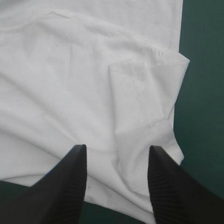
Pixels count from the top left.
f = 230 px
Input: What is the distance between the camera and the neckband at (8, 24)? Reply in plain English.
Output: Approximately 34.7 cm.
Input: How far away from the viewer does the spot at pixel (159, 44) sit? Reply in plain English.
Output: Roughly 29.9 cm from the viewpoint.
Input: The folded sleeve at (145, 92) is how far from the camera? Reply in plain English.
Output: 30.1 cm from the camera.
